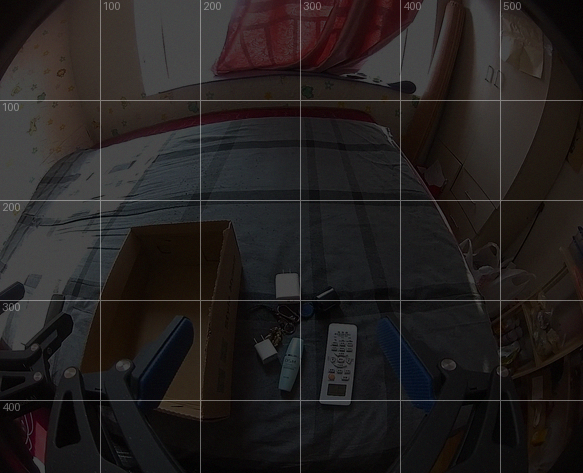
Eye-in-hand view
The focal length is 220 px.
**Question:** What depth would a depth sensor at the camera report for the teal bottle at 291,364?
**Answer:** 30.5cm.

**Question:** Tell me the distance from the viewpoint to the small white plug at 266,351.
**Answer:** 31.8cm.

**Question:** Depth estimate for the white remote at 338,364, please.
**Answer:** 30.5cm.

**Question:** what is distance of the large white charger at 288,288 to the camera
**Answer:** 38.4cm.

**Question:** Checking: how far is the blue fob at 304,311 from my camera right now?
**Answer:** 37.6cm.

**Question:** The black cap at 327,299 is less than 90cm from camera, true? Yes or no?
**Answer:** Yes.

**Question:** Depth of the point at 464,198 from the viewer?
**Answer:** 94.5cm.

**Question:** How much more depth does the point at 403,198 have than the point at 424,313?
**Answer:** 20.2cm.

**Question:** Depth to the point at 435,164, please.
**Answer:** 116.6cm.

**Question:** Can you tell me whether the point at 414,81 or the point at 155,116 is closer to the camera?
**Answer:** The point at 414,81.

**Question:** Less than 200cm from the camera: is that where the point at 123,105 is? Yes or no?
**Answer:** Yes.

